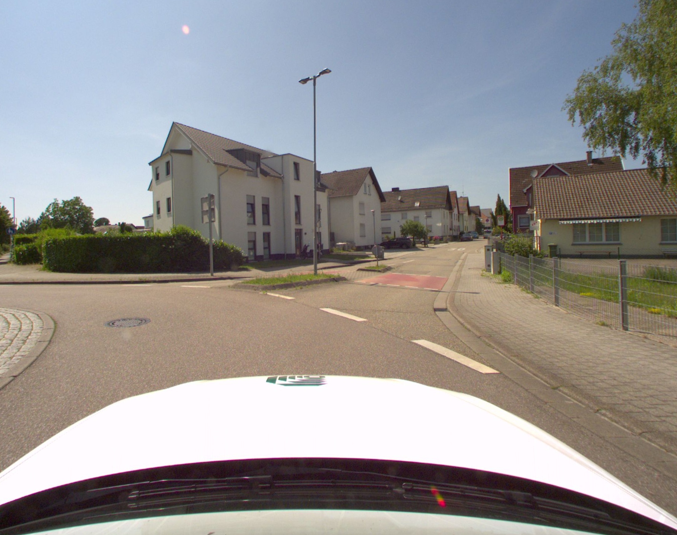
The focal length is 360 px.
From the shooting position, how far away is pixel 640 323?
7.20 metres

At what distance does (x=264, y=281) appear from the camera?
1187 centimetres

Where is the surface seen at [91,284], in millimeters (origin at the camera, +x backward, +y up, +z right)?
(-14186, -753, -10508)

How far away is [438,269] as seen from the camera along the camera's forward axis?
21.0 meters

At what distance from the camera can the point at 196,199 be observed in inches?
1021

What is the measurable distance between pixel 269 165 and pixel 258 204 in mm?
4265

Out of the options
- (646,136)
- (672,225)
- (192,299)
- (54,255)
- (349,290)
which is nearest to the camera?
(192,299)

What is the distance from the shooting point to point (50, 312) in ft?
23.5

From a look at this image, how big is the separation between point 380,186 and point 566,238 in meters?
26.5

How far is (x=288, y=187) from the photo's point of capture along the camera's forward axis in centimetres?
2895

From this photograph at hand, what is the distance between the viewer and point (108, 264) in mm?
17683

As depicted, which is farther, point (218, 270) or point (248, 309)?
point (218, 270)

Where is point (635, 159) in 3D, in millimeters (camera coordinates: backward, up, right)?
(-16288, 4434, 11990)

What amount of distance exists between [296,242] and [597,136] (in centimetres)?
2011

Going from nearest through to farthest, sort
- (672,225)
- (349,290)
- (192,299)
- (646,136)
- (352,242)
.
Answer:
(192,299)
(349,290)
(646,136)
(672,225)
(352,242)

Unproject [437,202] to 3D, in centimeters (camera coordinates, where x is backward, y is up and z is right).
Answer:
(-7428, 1285, 1905)

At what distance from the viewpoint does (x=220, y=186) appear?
2352 cm

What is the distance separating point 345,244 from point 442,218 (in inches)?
1465

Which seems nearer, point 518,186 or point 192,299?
point 192,299

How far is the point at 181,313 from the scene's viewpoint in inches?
285

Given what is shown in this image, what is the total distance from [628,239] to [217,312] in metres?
30.3

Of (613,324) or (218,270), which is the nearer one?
(613,324)

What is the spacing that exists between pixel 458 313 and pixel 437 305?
1.44 metres
